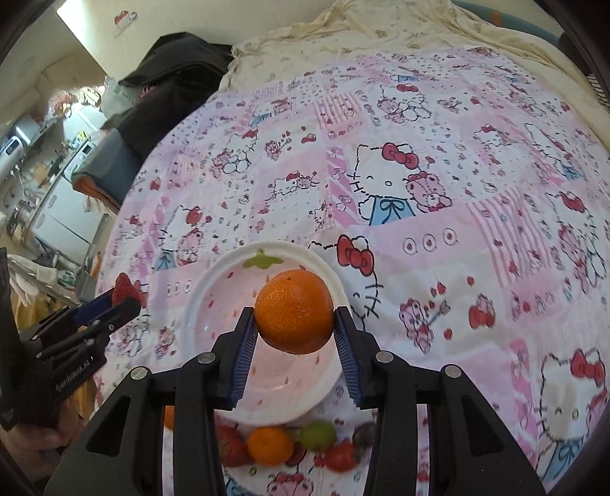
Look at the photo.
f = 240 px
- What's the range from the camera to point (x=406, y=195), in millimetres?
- 237 millimetres
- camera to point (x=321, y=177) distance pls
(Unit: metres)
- 0.300 metres
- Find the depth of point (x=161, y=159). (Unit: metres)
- 0.430 metres
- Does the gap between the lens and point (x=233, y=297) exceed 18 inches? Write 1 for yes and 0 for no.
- 0
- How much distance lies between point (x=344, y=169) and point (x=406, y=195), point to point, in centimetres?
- 9.4 centimetres
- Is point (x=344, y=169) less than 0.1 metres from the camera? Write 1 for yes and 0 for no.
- 0
